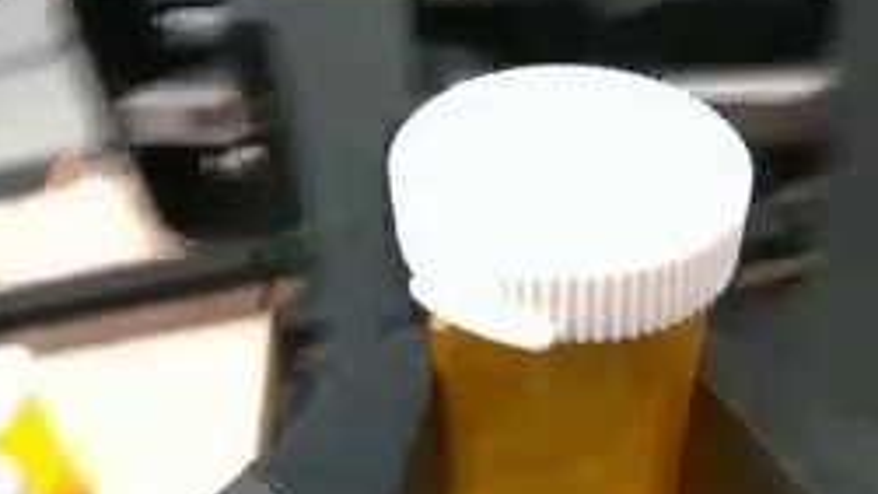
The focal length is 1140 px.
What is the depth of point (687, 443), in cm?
9.5
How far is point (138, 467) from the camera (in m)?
0.409
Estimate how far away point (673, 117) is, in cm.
8.5
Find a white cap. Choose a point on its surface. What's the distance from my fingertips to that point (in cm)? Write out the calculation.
Where the fingertips would meet: at (551, 399), depth ≈ 11.0 cm
White cap: at (571, 197), depth ≈ 7.8 cm
Forward = object depth − fingertip depth = 7.8 − 11.0 = -3.2 cm
Right of the fingertips ≈ -0.2 cm
Down from the fingertips ≈ -1.9 cm
Straight-line distance = √(forward² + right² + down²) = √((-3.2)² + (-0.2)² + (-1.9)²) = 3.7 cm
